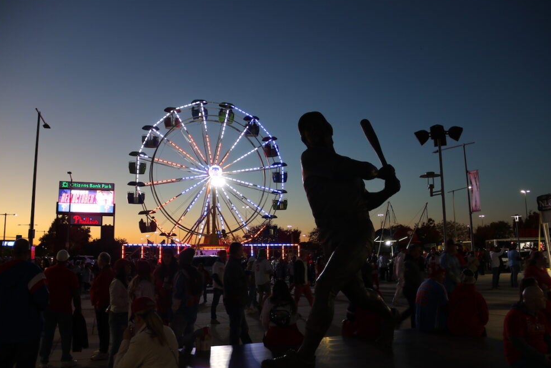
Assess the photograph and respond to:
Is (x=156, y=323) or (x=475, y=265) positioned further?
(x=475, y=265)

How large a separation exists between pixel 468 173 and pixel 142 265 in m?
23.5

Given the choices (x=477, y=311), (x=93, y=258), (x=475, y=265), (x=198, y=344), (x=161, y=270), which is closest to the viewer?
(x=198, y=344)

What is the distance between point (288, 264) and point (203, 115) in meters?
12.8

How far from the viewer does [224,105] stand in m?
31.5

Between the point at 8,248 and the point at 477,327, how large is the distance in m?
78.6

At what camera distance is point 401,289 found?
954cm

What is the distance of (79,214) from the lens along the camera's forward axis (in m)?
58.5

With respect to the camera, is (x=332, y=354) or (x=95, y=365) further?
(x=95, y=365)

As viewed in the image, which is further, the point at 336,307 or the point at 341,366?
the point at 336,307

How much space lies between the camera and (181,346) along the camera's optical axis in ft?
18.5

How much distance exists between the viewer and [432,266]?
6.74 metres

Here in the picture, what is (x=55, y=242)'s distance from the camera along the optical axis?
6446cm

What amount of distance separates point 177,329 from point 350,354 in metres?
2.62

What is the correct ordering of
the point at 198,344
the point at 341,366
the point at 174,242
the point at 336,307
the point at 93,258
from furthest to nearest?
the point at 93,258
the point at 174,242
the point at 336,307
the point at 198,344
the point at 341,366

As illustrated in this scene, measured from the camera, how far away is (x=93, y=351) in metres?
7.86

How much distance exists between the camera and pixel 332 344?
4.66m

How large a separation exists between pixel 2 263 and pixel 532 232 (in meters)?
55.3

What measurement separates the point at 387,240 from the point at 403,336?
4055 centimetres

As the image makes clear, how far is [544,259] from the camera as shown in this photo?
7614 millimetres

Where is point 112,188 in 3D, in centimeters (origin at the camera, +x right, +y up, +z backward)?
(-2129, -61, -6030)

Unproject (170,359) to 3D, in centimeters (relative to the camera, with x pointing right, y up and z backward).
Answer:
(-72, -120, -317)

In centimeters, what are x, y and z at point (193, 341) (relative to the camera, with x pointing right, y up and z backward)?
(-97, -186, -545)
